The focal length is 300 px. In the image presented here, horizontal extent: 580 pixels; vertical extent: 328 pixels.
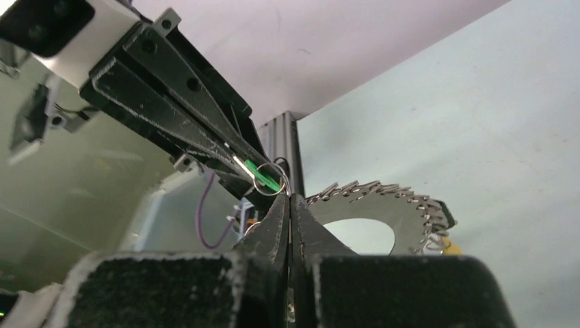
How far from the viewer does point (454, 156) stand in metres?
0.43

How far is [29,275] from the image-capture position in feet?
4.87

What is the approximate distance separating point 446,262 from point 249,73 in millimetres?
755

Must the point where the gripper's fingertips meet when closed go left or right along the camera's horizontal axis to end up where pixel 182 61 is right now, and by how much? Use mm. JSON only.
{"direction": "left", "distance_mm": 67}

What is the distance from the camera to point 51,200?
130.3 centimetres

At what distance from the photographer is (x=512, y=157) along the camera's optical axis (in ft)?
1.23

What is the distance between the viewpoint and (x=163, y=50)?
0.17 meters

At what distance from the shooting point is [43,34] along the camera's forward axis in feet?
0.52

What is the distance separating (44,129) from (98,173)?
0.84 m

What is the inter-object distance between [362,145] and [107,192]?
4.350 feet

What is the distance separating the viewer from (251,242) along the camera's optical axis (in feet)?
0.28

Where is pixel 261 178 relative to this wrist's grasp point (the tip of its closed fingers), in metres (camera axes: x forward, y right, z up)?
(0.030, -0.018, 0.009)

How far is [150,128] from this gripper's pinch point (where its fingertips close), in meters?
0.12

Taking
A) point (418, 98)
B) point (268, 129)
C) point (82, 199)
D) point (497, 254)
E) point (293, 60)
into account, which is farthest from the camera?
point (82, 199)

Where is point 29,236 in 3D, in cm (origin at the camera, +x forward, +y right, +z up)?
(136.1, -122.7, -33.1)

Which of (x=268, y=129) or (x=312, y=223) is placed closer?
(x=312, y=223)

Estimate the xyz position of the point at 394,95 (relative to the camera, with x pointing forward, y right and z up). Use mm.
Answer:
(594, 206, 142)

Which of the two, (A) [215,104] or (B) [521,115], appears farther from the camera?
(B) [521,115]

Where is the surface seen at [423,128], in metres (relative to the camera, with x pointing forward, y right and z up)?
(0.492, 0.220, 0.061)

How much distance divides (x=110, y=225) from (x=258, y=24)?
1341 millimetres

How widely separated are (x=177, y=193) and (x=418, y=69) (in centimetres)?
71.1

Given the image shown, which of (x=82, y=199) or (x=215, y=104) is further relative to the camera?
(x=82, y=199)

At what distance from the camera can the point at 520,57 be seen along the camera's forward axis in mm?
474

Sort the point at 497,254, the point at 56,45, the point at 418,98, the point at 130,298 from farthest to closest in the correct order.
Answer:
the point at 418,98, the point at 497,254, the point at 56,45, the point at 130,298

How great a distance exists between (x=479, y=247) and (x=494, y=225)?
32 mm

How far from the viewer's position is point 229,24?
66.1 cm

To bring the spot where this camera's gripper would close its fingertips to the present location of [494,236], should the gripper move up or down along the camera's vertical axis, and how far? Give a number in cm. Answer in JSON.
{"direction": "down", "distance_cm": 6.4}
